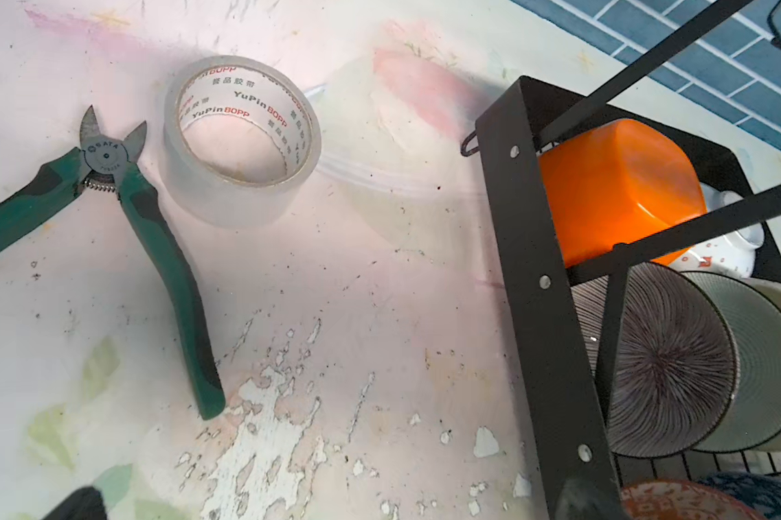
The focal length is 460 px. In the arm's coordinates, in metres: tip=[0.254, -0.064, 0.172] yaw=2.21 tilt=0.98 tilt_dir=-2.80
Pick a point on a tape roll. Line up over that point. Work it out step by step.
Tape roll: at (224, 86)
Where the gripper would land: (188, 490)
Gap right in the image ≈ -0.009 m, ignoring height (the point only appears right of the landing spot because of the viewpoint)
Gap up in the image ≈ 0.217 m
Image right, in the arm's axes = (cos(yaw), sin(yaw)) = (cos(2.21), sin(2.21)) = (-0.597, 0.803)
Image up, in the arm's axes = (-sin(yaw), cos(yaw)) = (-0.803, -0.597)
Move = gap right × image right + gap up × image up = -0.009 × (-0.597, 0.803) + 0.217 × (-0.803, -0.597) = (-0.169, -0.137) m
Goal = tip + move = (0.254, -0.064) + (-0.169, -0.137) = (0.085, -0.201) m
Length of the move = √((-0.169)² + (-0.137)²) = 0.218 m
Lined up before the move (within 0.02 m)? 0.218 ≥ 0.02, so no
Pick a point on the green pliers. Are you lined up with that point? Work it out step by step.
Green pliers: at (100, 166)
Where the gripper would land: (188, 490)
Gap right in the image ≈ -0.070 m
Gap up in the image ≈ 0.153 m
Image right, in the arm's axes = (cos(yaw), sin(yaw)) = (cos(2.21), sin(2.21)) = (-0.597, 0.803)
Image up, in the arm's axes = (-sin(yaw), cos(yaw)) = (-0.803, -0.597)
Move = gap right × image right + gap up × image up = -0.070 × (-0.597, 0.803) + 0.153 × (-0.803, -0.597) = (-0.081, -0.148) m
Goal = tip + move = (0.254, -0.064) + (-0.081, -0.148) = (0.173, -0.212) m
Length of the move = √((-0.081)² + (-0.148)²) = 0.169 m
Lined up (within 0.02 m)? 0.169 ≥ 0.02, so no
